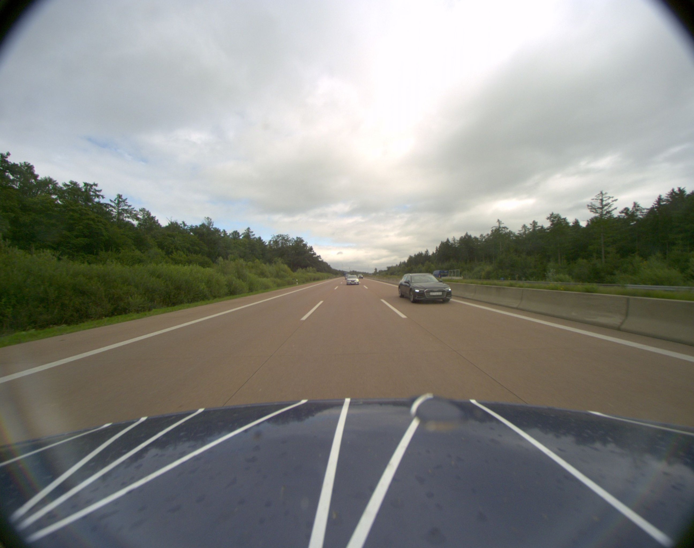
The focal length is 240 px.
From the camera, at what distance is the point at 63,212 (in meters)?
57.5

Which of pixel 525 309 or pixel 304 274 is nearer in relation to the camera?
pixel 525 309

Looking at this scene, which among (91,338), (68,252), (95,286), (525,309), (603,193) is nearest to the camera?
(91,338)

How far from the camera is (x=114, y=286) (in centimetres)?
1352

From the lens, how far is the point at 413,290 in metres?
15.6

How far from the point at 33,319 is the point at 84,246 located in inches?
2875

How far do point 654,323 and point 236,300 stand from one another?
61.9 ft

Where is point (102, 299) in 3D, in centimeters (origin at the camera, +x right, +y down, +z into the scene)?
(-1229, 113, 1217)

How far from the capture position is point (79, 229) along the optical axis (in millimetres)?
55353

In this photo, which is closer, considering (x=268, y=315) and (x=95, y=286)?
(x=268, y=315)

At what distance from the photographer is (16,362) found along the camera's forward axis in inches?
206

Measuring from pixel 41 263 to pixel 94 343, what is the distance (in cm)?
864

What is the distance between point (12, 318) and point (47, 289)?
1.39 metres

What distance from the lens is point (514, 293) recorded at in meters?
9.76

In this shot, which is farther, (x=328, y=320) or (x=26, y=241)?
(x=26, y=241)

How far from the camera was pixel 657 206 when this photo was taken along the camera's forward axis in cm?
7669

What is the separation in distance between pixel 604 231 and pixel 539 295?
3720 inches

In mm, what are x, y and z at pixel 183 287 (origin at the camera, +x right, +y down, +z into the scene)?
(-12352, 799, 18265)

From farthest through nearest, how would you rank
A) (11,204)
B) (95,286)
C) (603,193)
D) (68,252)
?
(603,193), (68,252), (11,204), (95,286)

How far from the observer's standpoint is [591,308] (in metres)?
6.62

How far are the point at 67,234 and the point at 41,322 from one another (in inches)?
2806

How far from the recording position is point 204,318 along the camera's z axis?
10.2 m

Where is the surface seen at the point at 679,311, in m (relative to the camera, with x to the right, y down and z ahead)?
(6.64, 0.70, 4.88)
